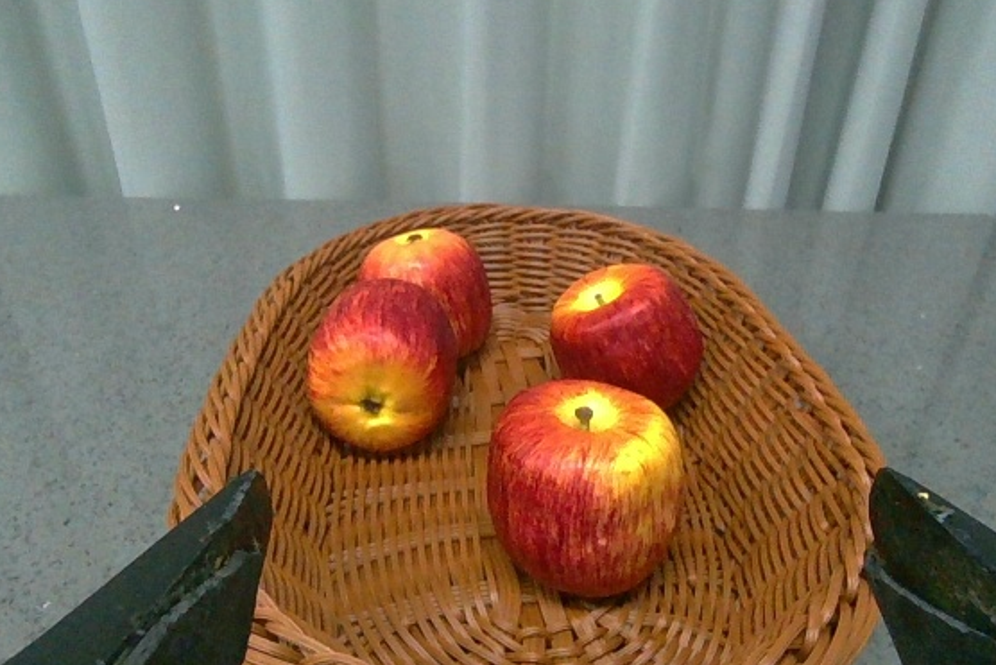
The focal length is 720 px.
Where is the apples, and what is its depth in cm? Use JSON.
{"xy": [584, 484], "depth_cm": 22.7}
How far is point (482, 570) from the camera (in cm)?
26.6
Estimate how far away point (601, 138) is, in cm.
64.6
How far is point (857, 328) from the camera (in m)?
0.458
